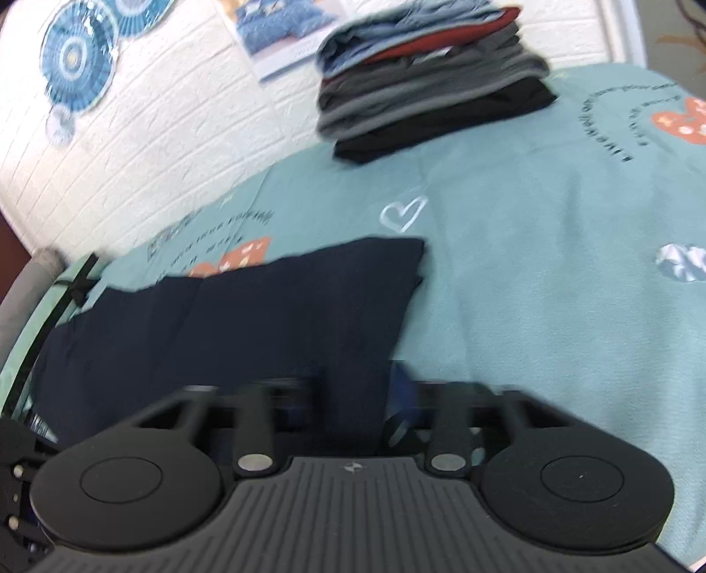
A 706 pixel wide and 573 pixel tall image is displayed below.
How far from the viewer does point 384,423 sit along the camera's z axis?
11.7 centimetres

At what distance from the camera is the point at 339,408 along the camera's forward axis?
126 millimetres

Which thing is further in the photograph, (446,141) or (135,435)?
(446,141)

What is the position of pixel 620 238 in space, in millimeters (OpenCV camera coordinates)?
(155, -26, 139)

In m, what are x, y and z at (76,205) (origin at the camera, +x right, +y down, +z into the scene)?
(-0.779, -0.222, 0.655)

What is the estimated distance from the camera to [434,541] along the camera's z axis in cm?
3.7

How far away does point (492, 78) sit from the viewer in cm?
27.6

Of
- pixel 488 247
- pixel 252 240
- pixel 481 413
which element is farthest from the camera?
pixel 252 240

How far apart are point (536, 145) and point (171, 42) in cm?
62.9

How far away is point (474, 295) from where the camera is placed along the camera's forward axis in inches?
6.50

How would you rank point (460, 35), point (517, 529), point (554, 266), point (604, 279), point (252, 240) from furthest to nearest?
point (252, 240)
point (460, 35)
point (554, 266)
point (604, 279)
point (517, 529)

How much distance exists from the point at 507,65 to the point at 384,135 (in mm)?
168

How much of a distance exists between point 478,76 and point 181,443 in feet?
1.243

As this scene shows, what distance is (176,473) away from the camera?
0.048 m

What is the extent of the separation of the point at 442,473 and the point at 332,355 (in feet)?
0.329

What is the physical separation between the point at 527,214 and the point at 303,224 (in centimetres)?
21.2

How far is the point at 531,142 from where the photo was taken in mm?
251

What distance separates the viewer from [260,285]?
225 mm

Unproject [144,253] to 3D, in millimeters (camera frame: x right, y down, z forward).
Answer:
(-434, -64, 583)

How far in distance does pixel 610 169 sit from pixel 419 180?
0.565 feet

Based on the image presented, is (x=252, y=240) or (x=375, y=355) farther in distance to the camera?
(x=252, y=240)

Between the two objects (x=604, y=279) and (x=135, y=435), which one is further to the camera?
(x=604, y=279)

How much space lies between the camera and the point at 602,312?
11.8cm
